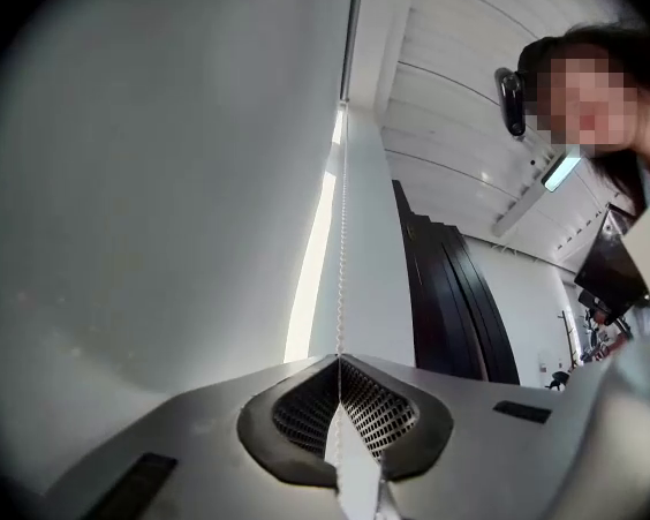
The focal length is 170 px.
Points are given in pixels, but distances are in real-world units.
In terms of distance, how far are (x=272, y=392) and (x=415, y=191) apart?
2.028 metres

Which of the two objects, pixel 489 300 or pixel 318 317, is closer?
pixel 318 317

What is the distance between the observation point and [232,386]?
62 millimetres

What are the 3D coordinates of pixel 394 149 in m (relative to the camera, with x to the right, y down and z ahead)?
(0.620, -1.021, 1.379)

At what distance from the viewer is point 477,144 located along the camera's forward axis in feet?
3.627

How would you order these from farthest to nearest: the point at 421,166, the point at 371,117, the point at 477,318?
the point at 421,166, the point at 371,117, the point at 477,318

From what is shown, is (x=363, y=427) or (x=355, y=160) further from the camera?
(x=355, y=160)

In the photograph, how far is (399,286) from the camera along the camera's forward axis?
245mm

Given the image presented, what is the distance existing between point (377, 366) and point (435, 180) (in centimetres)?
198.8

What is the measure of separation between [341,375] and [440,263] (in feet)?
1.773

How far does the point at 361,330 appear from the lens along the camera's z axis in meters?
0.208

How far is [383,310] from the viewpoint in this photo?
0.223m

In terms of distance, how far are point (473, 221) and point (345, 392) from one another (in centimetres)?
250.4

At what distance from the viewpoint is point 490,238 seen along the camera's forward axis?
5.751ft

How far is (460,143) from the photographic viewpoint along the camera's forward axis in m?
1.161

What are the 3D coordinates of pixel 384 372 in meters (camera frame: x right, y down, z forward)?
(0.029, 0.057, 0.074)

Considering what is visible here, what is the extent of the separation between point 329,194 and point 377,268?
19.8cm

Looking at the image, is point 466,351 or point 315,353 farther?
point 466,351

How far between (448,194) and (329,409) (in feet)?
7.032

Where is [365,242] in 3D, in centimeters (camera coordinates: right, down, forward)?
(6.9, -3.0, 28.7)

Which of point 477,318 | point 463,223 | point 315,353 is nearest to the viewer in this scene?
point 315,353

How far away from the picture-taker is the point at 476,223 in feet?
5.649

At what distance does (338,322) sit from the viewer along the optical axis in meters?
0.212
